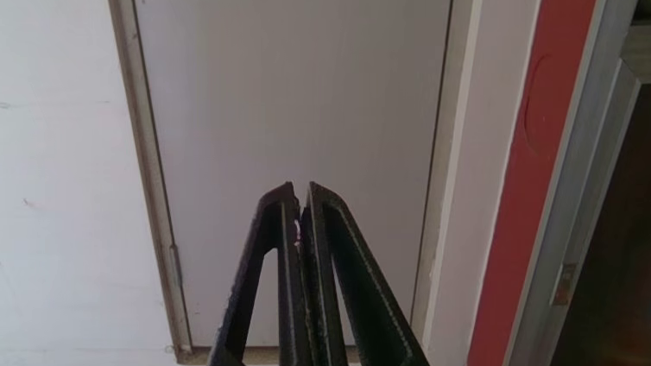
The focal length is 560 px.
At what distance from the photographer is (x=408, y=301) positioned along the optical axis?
4.104 ft

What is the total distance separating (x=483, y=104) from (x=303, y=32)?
0.33 meters

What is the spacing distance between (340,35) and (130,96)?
0.37 meters

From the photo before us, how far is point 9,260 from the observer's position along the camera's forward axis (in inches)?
43.26

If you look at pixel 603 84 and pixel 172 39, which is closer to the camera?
pixel 603 84

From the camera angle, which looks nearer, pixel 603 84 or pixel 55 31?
pixel 603 84

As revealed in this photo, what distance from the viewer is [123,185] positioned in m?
1.03

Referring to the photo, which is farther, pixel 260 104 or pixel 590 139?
pixel 260 104

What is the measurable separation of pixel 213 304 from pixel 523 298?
0.64 meters

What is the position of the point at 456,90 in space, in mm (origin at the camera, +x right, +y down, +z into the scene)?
(219, -158, 1015)

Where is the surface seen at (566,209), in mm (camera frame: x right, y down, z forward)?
(353, 41, 881)

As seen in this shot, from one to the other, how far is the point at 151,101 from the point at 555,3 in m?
0.66

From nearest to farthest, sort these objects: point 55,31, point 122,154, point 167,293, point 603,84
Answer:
point 603,84, point 55,31, point 122,154, point 167,293

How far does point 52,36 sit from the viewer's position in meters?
0.88

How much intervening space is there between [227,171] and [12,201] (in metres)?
0.43

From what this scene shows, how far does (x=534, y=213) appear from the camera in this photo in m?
0.93

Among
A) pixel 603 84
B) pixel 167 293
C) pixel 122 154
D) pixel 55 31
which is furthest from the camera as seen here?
pixel 167 293

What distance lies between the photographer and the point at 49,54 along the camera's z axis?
89.5 cm

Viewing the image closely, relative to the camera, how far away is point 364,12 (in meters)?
0.94

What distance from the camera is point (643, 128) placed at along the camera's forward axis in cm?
82.5

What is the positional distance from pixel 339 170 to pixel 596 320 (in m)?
0.51

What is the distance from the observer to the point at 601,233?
0.91m

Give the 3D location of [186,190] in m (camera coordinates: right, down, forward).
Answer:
(-0.279, 0.014, 1.079)
